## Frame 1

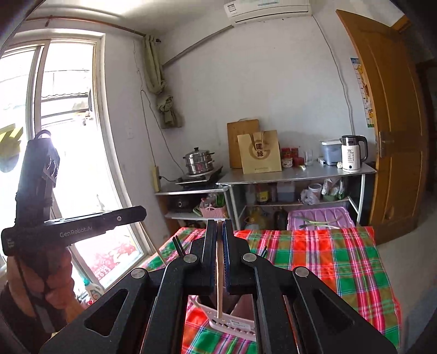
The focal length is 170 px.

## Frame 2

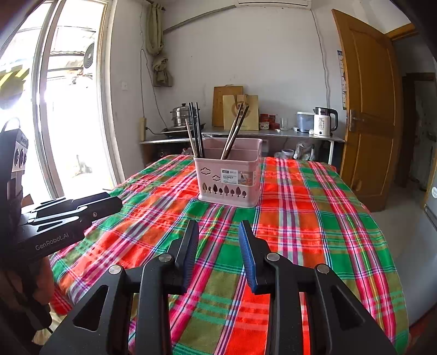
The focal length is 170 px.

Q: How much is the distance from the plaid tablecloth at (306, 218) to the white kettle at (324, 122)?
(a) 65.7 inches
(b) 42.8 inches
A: b
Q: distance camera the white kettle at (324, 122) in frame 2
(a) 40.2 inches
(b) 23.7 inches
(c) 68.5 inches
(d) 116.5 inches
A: a
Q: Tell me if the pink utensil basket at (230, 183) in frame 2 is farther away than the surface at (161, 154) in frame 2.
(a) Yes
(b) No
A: b
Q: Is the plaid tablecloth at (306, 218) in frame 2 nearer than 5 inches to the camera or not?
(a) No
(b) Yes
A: a
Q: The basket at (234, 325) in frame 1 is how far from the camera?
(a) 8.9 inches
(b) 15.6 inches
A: a
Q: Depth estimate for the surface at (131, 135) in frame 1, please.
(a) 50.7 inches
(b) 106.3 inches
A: a
